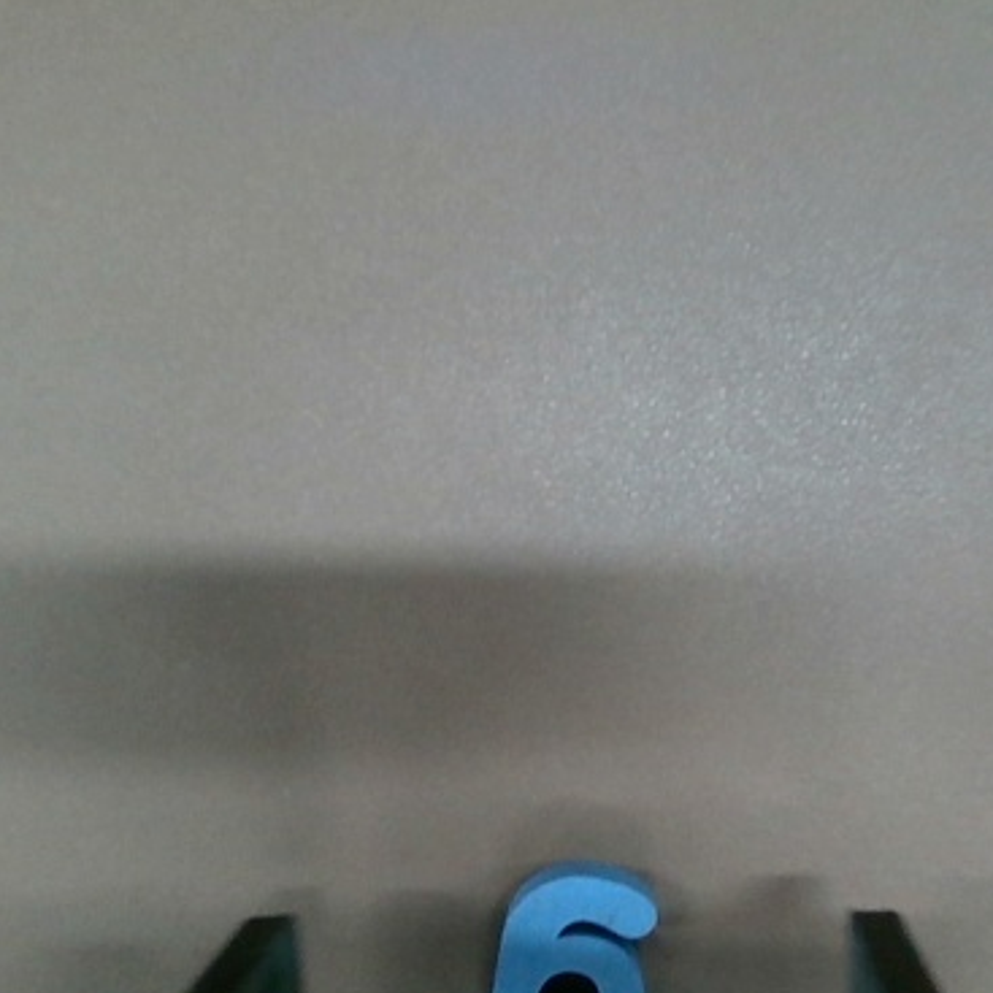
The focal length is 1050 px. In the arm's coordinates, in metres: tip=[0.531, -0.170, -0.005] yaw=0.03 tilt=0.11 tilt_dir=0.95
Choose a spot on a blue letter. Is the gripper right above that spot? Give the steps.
Blue letter: at (569, 978)
Where the gripper would land: (575, 942)
Error right in the image ≈ -0.001 m
Error up in the image ≈ -0.005 m
Image right, in the arm's axes = (cos(yaw), sin(yaw)) = (cos(0.03), sin(0.03)) = (1.000, 0.030)
Image up, in the arm's axes = (-sin(yaw), cos(yaw)) = (-0.030, 1.000)
Move = error right * image right + error up * image up = -0.001 * (1.000, 0.030) + (-0.005) * (-0.030, 1.000) = (-0.001, -0.005) m
Target = tip + move = (0.531, -0.170) + (-0.001, -0.005) = (0.530, -0.175) m
Length of the move = sqrt((-0.001)^2 + (-0.005)^2) = 0.005 m
Lined up (within 0.02 m)? 0.005 < 0.02, so yes
